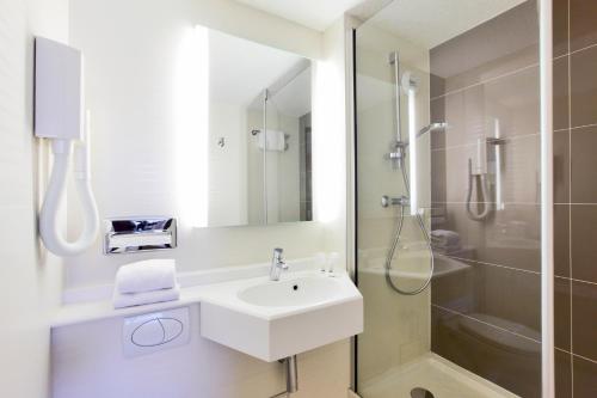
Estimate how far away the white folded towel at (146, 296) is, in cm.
105.2
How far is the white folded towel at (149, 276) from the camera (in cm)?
106.9
